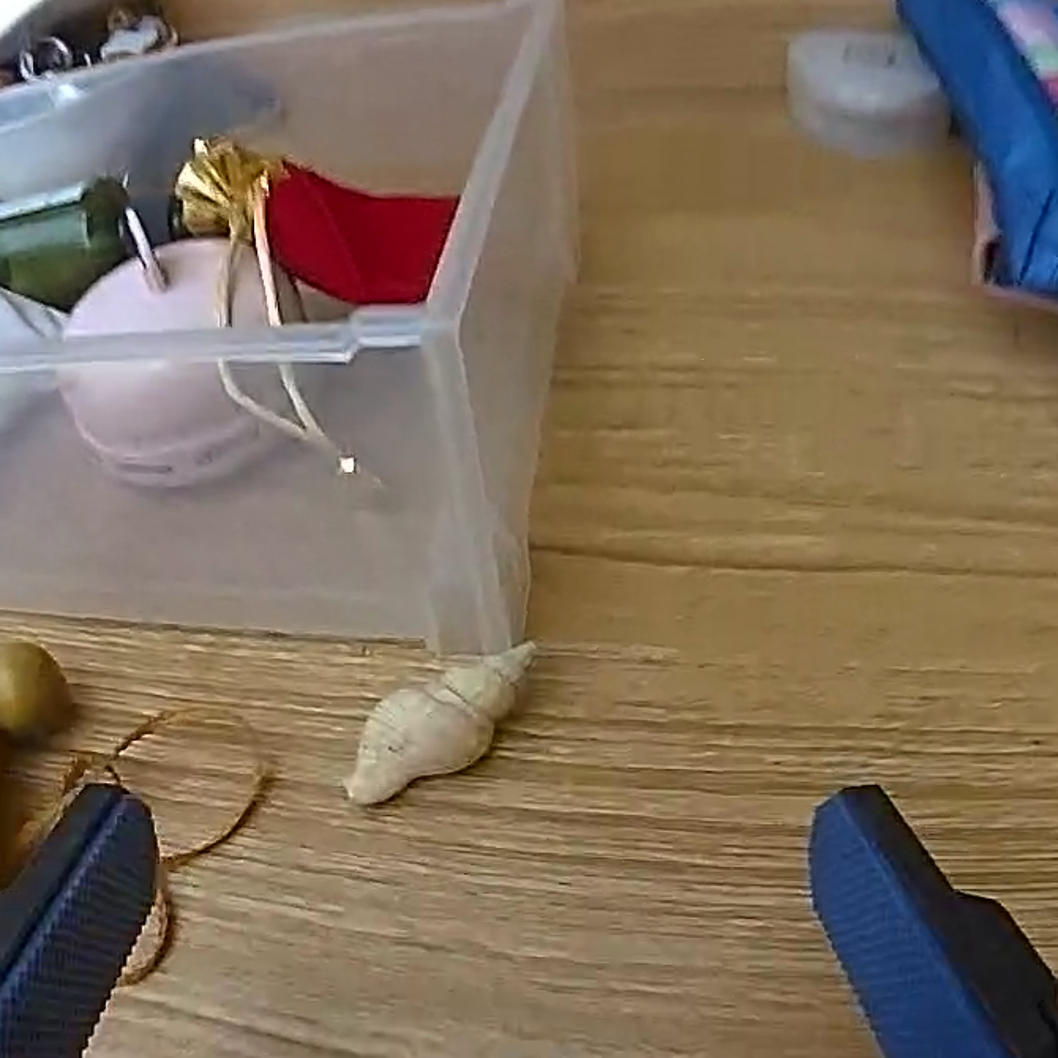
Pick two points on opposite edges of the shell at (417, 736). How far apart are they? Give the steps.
True size ≈ 3.3 cm
Endpoints: (351, 772), (521, 682)
Apparent size = √((521 − 351)² + (772 − 682)²) = 192 px
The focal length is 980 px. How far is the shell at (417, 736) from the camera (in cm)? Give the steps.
Depth = focal length × true size / apparent size = 980 × 3.3 / 192 = 16.8 cm
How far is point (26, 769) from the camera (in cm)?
17.8
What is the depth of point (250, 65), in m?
0.252
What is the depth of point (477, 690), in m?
0.164
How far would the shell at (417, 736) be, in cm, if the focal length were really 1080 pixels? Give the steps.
Depth = focal length × true size / apparent size = 1080 × 3.3 / 192 = 18.6 cm
